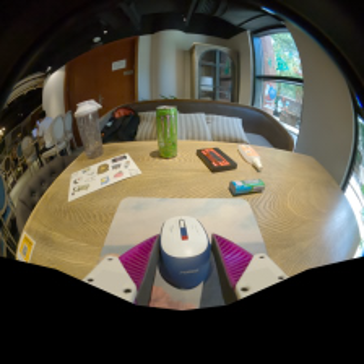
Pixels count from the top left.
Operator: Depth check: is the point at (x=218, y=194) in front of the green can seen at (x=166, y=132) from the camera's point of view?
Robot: yes
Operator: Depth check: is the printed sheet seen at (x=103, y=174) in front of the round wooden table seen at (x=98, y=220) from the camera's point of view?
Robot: no
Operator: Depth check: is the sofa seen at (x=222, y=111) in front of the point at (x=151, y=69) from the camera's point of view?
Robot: yes
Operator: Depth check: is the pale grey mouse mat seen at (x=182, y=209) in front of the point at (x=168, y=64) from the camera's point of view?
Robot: yes
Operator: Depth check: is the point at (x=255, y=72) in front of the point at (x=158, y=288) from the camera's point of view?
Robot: no
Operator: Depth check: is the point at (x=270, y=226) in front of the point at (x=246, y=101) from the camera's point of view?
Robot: yes
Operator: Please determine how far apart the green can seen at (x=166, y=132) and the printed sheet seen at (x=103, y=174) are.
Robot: ~216mm
